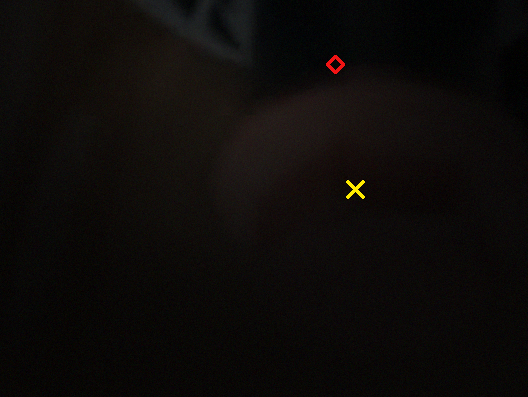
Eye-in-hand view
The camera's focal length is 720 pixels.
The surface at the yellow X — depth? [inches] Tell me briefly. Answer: 3.4 inches, roughly.
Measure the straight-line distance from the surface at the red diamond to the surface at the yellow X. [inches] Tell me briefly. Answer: Around 0.8 inches.
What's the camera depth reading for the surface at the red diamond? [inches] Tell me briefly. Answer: Close to 3.7 inches.
